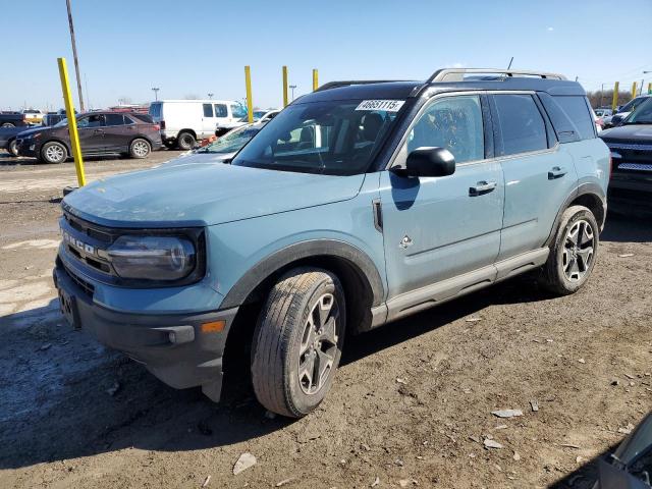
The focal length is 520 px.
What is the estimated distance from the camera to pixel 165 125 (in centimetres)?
2159

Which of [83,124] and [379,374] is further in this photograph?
[83,124]

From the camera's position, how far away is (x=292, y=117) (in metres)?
4.05

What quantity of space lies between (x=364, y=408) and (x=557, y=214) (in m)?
2.49

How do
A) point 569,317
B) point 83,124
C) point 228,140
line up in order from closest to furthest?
point 569,317, point 228,140, point 83,124

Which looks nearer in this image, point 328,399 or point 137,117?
point 328,399

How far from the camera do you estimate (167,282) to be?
2.47 meters

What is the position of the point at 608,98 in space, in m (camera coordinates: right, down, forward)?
(37.70, -19.50, 69.19)

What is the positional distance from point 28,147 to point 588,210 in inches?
686

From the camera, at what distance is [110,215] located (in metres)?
2.62

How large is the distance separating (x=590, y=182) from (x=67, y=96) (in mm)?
8167

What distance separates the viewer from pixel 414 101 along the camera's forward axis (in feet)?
11.1

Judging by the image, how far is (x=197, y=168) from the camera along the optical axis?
3.64m

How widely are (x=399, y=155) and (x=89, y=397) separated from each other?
244 cm

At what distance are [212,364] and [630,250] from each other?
5615 millimetres

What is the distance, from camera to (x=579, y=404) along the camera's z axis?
3035 millimetres

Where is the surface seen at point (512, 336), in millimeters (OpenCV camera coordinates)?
(1433, 707, 3977)

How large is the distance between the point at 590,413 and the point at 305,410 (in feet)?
5.31

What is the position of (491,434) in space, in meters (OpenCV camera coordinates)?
(0.89, 1.02, 2.78)

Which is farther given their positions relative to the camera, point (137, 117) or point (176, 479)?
point (137, 117)

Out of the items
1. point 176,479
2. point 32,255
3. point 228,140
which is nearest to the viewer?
point 176,479

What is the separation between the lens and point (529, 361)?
141 inches

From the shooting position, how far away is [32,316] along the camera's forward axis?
436 cm
